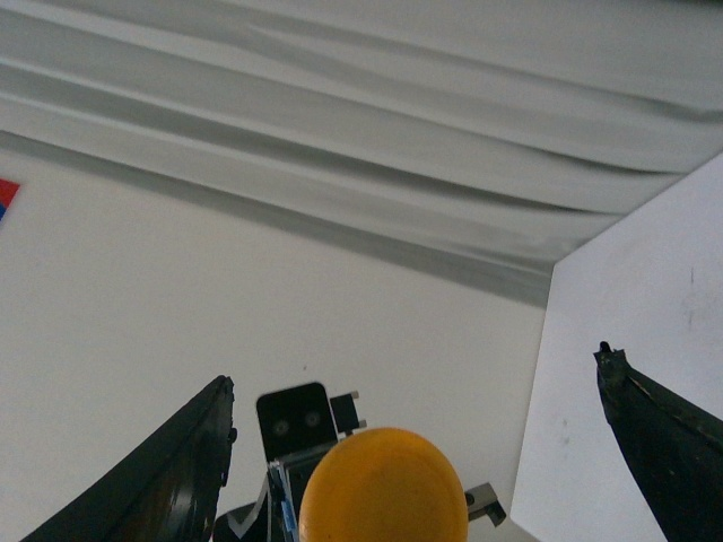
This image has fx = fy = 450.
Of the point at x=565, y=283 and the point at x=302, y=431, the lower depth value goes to the point at x=302, y=431.
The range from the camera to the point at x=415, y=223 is 0.788 metres.
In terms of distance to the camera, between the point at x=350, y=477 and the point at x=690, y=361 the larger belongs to the point at x=690, y=361.
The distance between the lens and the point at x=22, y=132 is 0.781 metres.
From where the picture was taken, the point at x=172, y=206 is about 0.853 metres away.
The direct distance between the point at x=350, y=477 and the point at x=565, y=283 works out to 0.801 metres.
